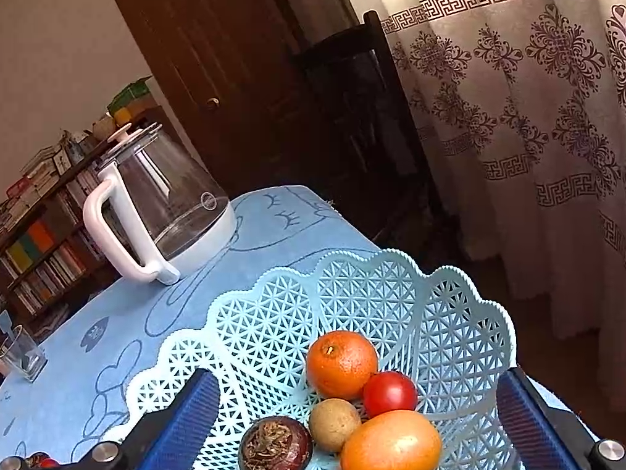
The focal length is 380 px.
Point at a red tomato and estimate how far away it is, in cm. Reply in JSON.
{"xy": [390, 393], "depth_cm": 17.3}
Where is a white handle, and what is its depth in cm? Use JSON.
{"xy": [97, 228], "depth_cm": 35.1}
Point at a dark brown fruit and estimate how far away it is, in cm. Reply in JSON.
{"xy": [275, 451], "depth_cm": 16.5}
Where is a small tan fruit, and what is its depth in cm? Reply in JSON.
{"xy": [333, 424], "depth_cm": 16.8}
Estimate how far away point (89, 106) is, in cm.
152.9
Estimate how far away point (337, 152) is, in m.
2.028
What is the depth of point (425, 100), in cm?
99.8
